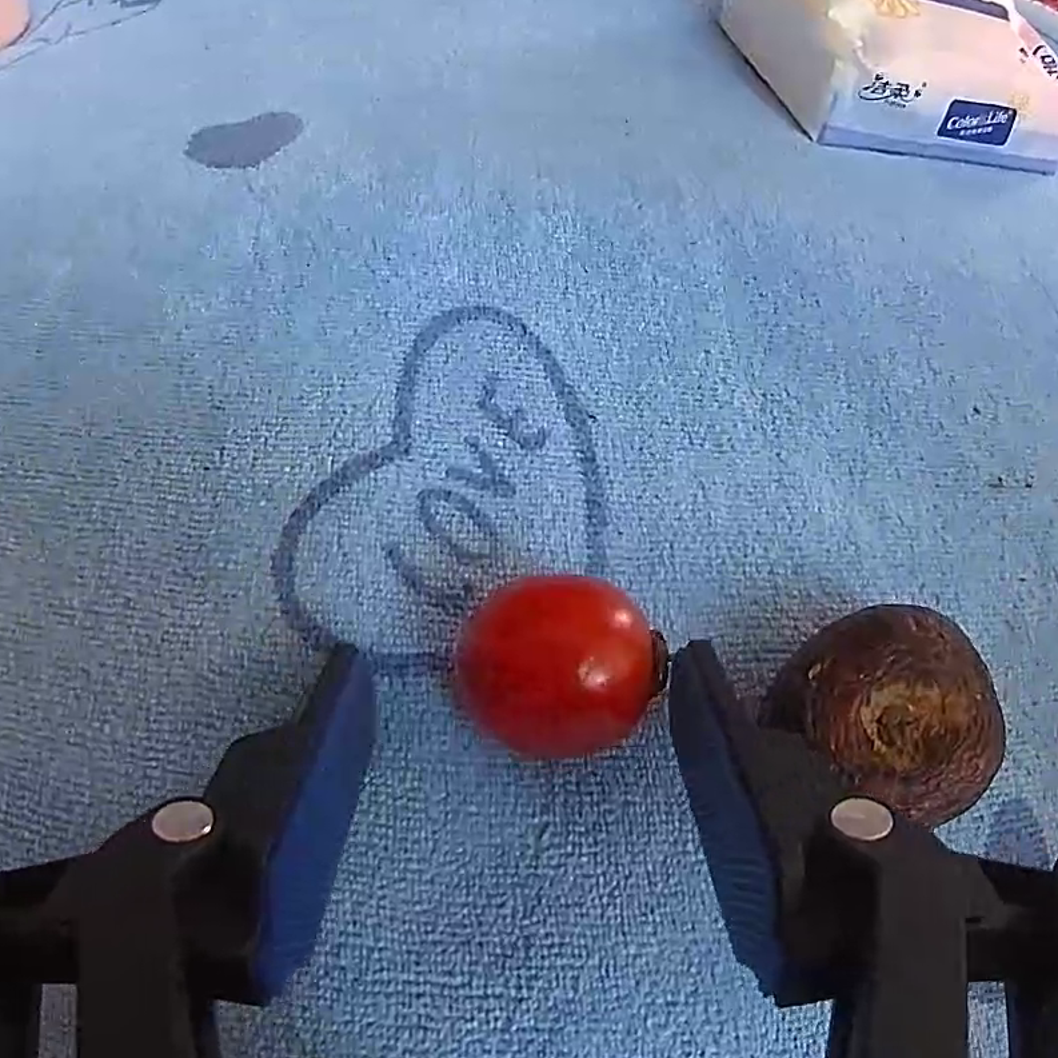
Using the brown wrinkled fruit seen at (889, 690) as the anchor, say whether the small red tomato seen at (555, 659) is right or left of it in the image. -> Left.
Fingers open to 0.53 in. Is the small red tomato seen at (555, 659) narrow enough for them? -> No.
